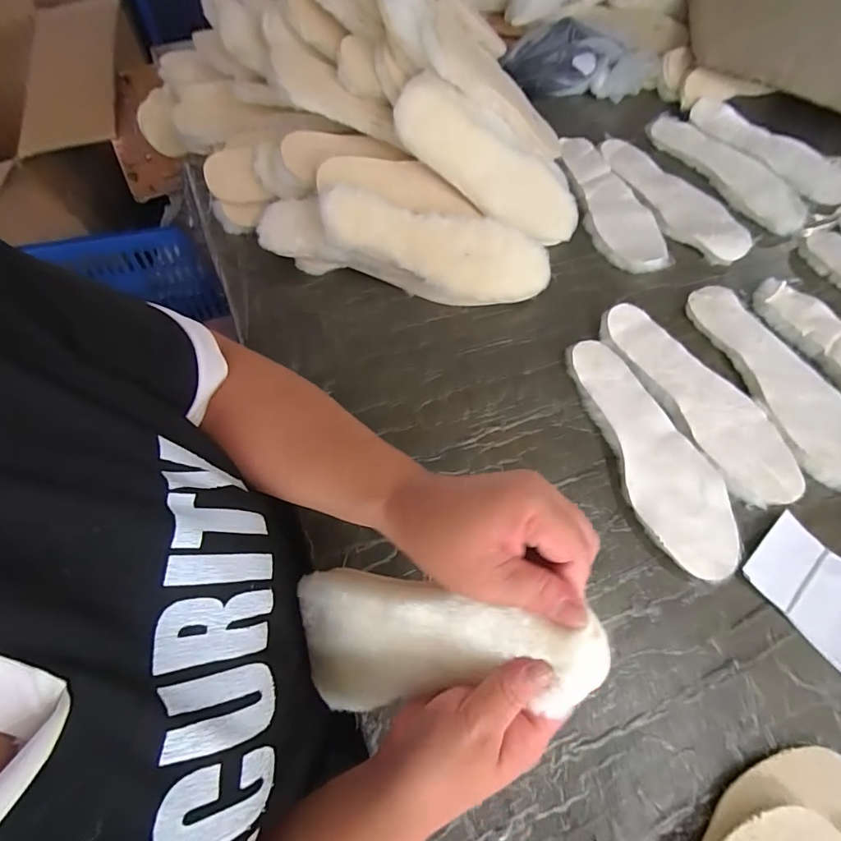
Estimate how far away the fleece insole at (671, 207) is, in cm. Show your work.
Opposite edges: (600, 147), (752, 247)
True size: about 27.1 cm
Size in pixels = sqrt((752 - 600)^2 + (247 - 147)^2) = 182 px
Focal length: about 460 px
Depth = focal length * true size / size in pixels = 460 * 27.1 / 182 = 68.5 cm
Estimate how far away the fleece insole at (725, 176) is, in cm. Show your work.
Opposite edges: (660, 116), (802, 230)
True size: about 28.6 cm
Size in pixels = sqrt((802 - 660)^2 + (230 - 116)^2) = 182 px
Depth = focal length * true size / size in pixels = 460 * 28.6 / 182 = 72.3 cm
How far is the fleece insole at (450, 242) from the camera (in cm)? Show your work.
Opposite edges: (323, 225), (550, 278)
True size: about 27.5 cm
Size in pixels = sqrt((550 - 323)^2 + (278 - 225)^2) = 233 px
Depth = focal length * true size / size in pixels = 460 * 27.5 / 233 = 54.3 cm
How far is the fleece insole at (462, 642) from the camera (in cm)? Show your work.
Opposite edges: (305, 639), (610, 650)
True size: about 19.4 cm
Size in pixels = sqrt((610 - 305)^2 + (650 - 639)^2) = 305 px
Depth = focal length * true size / size in pixels = 460 * 19.4 / 305 = 29.3 cm
